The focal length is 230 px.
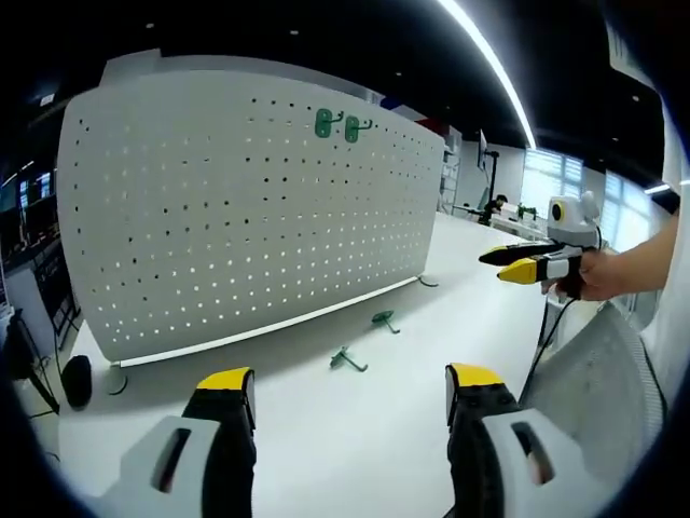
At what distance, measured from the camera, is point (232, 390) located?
7.8 cm

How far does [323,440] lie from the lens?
7.24 inches

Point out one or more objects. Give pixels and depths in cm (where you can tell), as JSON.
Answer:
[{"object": "black cable", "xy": [550, 336]}, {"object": "white table", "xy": [356, 421], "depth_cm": 21.1}, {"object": "white perforated mounting plate", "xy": [248, 205], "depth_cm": 25.7}]

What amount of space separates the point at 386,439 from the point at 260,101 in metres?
0.412

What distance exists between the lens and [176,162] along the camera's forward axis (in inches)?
7.05

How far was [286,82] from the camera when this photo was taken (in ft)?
0.709

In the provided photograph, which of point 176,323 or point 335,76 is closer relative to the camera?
point 176,323

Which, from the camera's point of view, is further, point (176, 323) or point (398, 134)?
point (398, 134)

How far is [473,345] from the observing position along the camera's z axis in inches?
13.33

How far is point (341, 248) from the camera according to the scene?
14.93 inches

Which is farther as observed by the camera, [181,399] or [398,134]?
[398,134]

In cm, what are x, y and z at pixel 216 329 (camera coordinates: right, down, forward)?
(-19.1, 9.6, 28.1)

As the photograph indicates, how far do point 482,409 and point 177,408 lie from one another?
0.986 ft

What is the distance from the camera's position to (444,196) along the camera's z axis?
4315mm

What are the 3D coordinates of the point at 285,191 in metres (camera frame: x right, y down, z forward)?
(-0.083, -0.094, 0.281)

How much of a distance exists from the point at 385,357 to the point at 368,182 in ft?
0.916

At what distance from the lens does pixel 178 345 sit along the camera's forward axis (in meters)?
0.245

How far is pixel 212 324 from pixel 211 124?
260 millimetres
